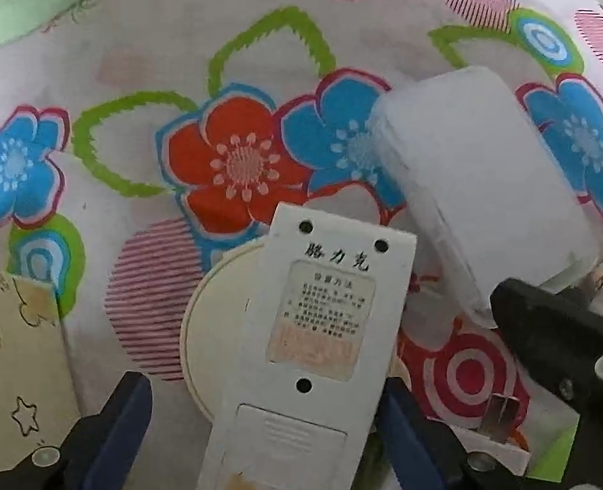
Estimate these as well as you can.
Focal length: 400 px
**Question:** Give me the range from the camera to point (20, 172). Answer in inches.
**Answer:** 6.4 in

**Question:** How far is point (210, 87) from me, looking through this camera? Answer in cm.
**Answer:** 16.7 cm

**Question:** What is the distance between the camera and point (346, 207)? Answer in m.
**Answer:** 0.148 m

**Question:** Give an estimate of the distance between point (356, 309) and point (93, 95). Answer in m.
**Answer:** 0.167 m

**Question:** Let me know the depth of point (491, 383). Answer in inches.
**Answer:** 5.1 in

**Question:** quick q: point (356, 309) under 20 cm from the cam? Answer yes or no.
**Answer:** yes

